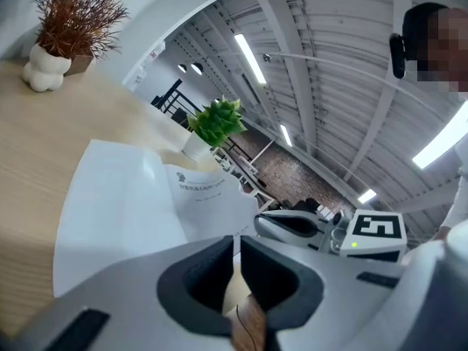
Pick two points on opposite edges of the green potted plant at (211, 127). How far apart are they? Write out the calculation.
True size ≈ 14.7 cm
Opposite edges: (202, 112), (221, 142)
Size in the image = √((221 − 202)² + (142 − 112)²) = 36 px
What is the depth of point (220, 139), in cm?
53.4
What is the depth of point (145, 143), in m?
0.34
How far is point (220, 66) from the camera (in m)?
3.92
